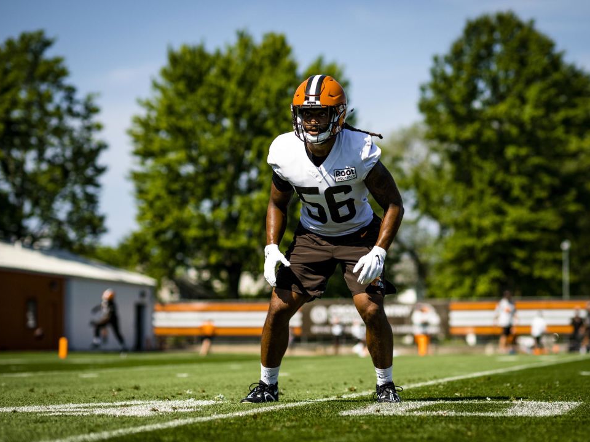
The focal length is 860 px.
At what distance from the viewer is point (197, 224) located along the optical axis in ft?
133

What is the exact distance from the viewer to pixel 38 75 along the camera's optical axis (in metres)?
42.8

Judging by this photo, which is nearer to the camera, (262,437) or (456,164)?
(262,437)

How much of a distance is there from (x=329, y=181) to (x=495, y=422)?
200 centimetres

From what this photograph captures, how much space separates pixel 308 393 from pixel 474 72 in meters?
37.2

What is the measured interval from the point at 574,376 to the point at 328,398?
4.81m

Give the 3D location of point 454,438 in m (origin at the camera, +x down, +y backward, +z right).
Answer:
(1.04, -4.07, 0.76)

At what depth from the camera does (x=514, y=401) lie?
6213 millimetres

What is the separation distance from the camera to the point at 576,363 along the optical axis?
1514 cm

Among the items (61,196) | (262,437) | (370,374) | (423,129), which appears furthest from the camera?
(423,129)

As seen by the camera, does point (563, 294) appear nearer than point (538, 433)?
No

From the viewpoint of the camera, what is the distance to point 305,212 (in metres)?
6.23

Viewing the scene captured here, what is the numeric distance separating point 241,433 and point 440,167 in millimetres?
41784

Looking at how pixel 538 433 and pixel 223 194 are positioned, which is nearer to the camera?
pixel 538 433

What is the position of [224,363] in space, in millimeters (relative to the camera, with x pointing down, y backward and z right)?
(2951, -17822, -1459)

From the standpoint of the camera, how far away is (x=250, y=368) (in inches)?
579

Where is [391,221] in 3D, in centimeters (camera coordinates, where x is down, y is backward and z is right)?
(1, -592, 67)

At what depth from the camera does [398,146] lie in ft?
172

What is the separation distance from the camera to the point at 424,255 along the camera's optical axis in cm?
4771

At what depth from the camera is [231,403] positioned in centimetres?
604

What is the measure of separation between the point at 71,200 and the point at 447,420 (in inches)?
1576

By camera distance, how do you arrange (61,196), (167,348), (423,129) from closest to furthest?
(167,348) → (61,196) → (423,129)

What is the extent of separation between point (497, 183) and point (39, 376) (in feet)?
107
